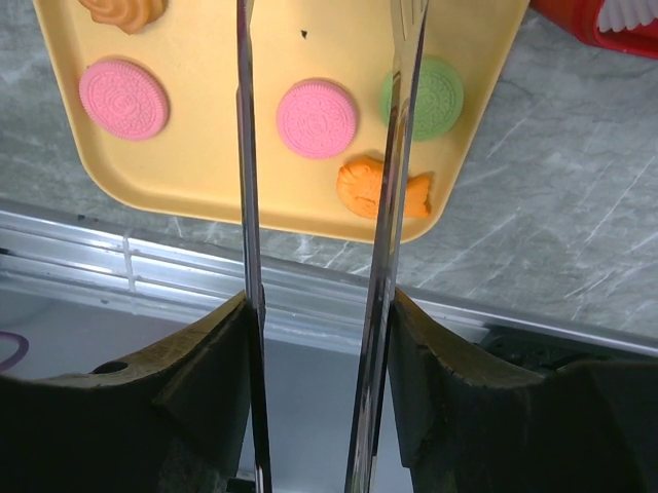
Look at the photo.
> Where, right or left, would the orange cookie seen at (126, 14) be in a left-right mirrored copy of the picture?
right
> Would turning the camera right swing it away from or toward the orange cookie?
away from
